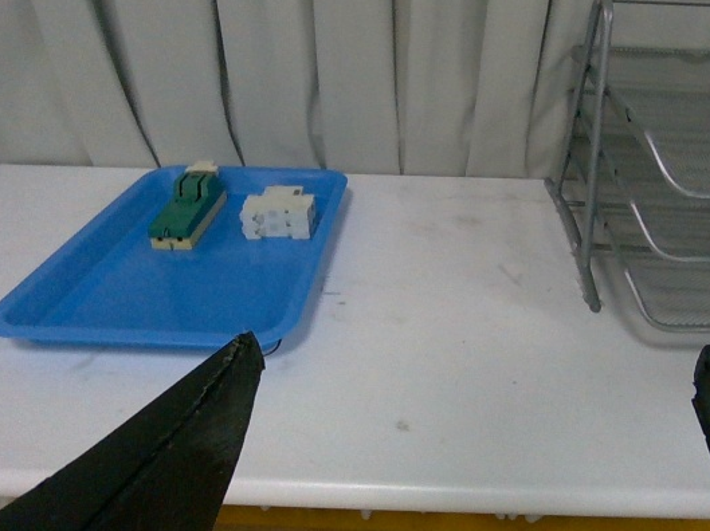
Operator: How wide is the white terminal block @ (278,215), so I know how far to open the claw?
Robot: 8.2 centimeters
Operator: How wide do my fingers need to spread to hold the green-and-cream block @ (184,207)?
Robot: 5.7 centimeters
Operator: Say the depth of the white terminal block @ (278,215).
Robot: 60.4 centimeters
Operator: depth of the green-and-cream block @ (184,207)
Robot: 62.0 centimeters
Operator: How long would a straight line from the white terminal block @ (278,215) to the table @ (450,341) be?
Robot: 25.2 centimeters
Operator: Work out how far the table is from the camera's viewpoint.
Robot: 48.0 centimeters
